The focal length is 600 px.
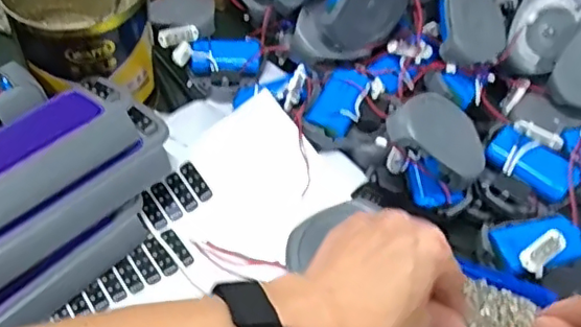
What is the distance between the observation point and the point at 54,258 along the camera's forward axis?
16.26 inches

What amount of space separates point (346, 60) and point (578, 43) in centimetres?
19.0

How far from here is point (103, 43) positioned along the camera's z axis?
1.530 feet

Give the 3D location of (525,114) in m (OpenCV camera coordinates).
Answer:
(0.202, -0.040, 0.583)

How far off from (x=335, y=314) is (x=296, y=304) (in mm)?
23

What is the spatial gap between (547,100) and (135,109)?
36.3cm

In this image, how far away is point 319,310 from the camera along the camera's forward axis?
30.8cm

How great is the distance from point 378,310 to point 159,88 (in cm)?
34.7

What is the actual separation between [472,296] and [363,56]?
0.248m

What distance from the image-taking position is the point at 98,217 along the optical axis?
1.425 feet

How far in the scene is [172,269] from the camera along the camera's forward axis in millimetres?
455

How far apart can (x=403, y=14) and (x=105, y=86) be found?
0.279m

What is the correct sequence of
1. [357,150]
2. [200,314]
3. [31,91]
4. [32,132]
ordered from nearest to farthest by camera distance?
1. [200,314]
2. [32,132]
3. [31,91]
4. [357,150]

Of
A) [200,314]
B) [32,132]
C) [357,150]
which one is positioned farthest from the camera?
[357,150]

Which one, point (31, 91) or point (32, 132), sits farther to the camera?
point (31, 91)

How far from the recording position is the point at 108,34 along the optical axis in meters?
0.473

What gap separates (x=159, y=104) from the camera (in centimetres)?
57.2

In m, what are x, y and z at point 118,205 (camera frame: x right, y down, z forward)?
(-0.132, 0.032, 0.447)

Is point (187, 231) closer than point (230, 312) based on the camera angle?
No

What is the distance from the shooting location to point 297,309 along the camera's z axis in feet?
0.992

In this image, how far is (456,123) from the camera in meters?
0.505

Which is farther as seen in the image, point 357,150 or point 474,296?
point 357,150

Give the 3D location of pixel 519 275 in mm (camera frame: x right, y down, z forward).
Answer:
(160, 82, 455)
